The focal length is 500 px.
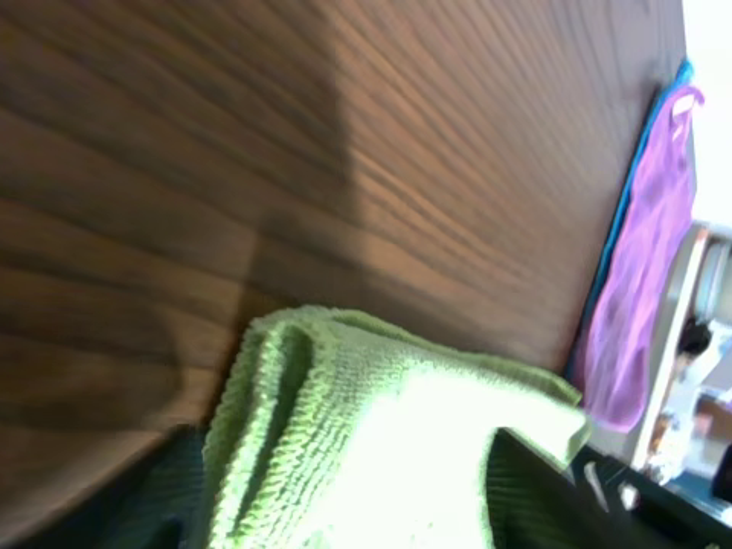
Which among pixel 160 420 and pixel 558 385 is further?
pixel 558 385

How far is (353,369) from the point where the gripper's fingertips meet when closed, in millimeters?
27

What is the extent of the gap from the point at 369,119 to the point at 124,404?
0.308 ft

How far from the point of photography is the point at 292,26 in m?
0.11

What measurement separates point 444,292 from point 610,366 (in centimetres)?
36.0

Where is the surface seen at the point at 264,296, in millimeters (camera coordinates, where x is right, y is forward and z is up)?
(-25, 120, -5)

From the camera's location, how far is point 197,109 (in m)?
0.09

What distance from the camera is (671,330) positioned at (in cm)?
107.9

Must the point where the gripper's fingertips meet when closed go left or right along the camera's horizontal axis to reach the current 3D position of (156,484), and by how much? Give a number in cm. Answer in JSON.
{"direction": "left", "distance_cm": 2.6}

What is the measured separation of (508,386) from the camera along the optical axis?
0.22 metres

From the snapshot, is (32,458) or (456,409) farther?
(456,409)

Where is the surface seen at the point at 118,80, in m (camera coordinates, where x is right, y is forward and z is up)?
(-0.042, 0.082, 0.033)

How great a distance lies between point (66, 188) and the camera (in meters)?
0.08

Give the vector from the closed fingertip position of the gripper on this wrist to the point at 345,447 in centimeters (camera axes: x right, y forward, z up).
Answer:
(0.1, 2.7, -0.9)

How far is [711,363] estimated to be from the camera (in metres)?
1.16

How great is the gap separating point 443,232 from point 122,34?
12.7 cm

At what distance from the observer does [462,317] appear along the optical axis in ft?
0.71

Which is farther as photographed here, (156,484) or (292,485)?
(292,485)

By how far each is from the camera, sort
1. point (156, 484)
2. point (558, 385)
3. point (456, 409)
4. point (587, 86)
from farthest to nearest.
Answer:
point (558, 385), point (587, 86), point (456, 409), point (156, 484)

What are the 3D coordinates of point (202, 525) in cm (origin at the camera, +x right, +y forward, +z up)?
(-3.6, 10.7, -5.6)

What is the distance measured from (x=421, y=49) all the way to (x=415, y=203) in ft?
0.15

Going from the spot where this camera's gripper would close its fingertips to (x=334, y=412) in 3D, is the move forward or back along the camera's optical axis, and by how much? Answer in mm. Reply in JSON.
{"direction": "forward", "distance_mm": 21}

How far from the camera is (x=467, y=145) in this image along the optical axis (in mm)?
184

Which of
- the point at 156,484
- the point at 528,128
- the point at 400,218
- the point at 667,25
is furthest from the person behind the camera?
the point at 667,25

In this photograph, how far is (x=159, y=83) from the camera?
0.286 ft

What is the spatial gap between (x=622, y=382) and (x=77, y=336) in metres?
0.58

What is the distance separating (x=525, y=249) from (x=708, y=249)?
1134 millimetres
